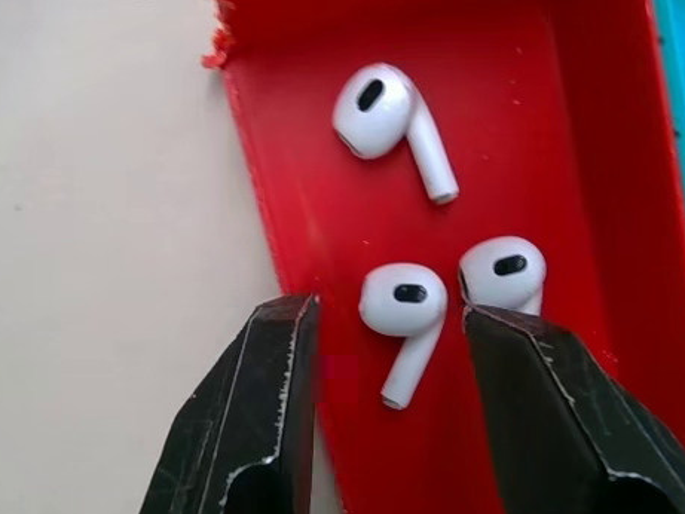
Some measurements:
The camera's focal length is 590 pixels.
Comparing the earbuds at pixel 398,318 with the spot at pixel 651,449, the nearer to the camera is the spot at pixel 651,449.
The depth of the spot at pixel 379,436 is 12.9 cm.
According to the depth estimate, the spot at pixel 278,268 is 12.3 cm from the camera.
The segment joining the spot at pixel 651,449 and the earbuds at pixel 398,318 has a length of 6.0 cm.
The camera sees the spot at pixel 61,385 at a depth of 12.3 cm.
